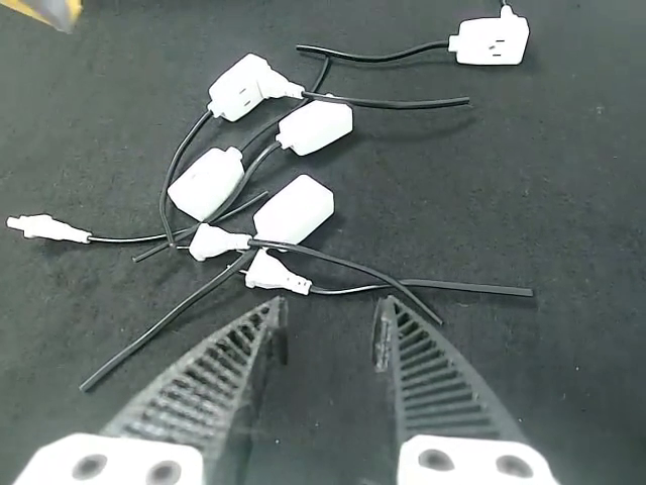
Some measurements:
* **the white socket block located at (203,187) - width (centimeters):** 3.3
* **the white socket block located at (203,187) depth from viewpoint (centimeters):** 31.0
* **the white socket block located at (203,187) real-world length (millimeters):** 58
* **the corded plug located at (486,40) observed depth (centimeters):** 34.9
